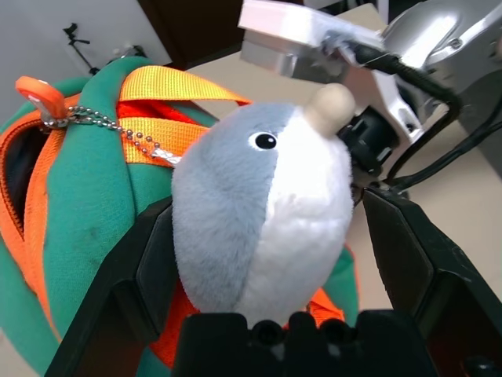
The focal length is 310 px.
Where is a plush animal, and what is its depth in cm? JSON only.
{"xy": [259, 219], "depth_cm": 8.8}
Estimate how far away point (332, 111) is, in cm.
9.7
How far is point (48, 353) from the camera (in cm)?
11.7
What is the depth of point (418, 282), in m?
0.080
